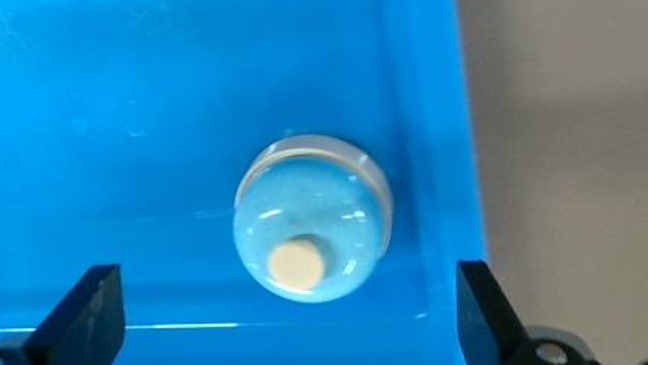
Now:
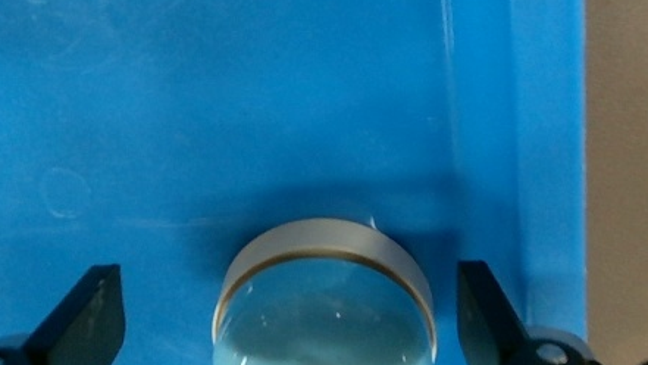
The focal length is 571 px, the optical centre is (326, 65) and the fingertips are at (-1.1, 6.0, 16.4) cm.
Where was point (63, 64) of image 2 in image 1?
[135, 29]
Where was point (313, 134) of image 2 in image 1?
[301, 73]
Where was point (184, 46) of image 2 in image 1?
[212, 14]
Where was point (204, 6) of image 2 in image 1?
out of view
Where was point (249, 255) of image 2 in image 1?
[262, 156]
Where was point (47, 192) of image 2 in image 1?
[126, 118]
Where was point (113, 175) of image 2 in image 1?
[170, 105]
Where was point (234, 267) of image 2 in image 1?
[254, 163]
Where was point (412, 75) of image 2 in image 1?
[360, 32]
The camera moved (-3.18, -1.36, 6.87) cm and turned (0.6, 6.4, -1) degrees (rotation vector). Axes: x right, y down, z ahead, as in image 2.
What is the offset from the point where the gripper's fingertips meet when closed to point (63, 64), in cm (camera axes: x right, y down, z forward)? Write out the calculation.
In image 1: (135, 29)
Lens distortion: small
Without the rotation = (135, 29) rotated by (-0.6, -6.4, 1) degrees = (62, 29)
Disparity in y = 29 − 64 = -35 px
Pixels from centre = 29 − 65 = -36 px
Depth = (focal length × move down − pixels from centre × move ahead) / disparity = (571 × (-1.36) − (-36) × 6.87) / (-35) = (-776.56 − (-247.32)) / (-35) = -529.24 / (-35) = 15.1 cm
Right of the camera = (x − centre x) × depth / focal length = (63 − 326) × 15.1 / 571 = -7.0 cm
Down from the camera = (y − centre y) × depth / focal length = (64 − 65) × 15.1 / 571 = 0.0 cm
From the fingertips = (right, down, depth) − fingertips = (-7.0, 0.0, 15.1) − (-1.1, 6.0, 16.4) = (-5.9, -6.0, -1.3) cm
Would closing now pinch that exact spot? no
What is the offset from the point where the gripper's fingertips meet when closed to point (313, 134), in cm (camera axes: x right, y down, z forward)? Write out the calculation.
In image 1: (301, 73)
Lens distortion: small
Without the rotation = (301, 73) rotated by (-0.6, -6.4, 1) degrees = (236, 78)
Disparity in x = 236 − 313 = -77 px
Pixels from centre = 236 − 326 = -90 px
Depth = (focal length × move right − pixels from centre × move ahead) / disparity = (571 × (-3.18) − (-90) × 6.87) / (-77) = (-1815.78 − (-618.3)) / (-77) = -1197.48 / (-77) = 15.6 cm
Right of the camera = (x − centre x) × depth / focal length = (313 − 326) × 15.6 / 571 = -0.4 cm
Down from the camera = (y − centre y) × depth / focal length = (134 − 65) × 15.6 / 571 = 1.9 cm
From the fingertips = (right, down, depth) − fingertips = (-0.4, 1.9, 15.6) − (-1.1, 6.0, 16.4) = (0.7, -4.1, -0.8) cm
Would closing now pinch that exact spot? no
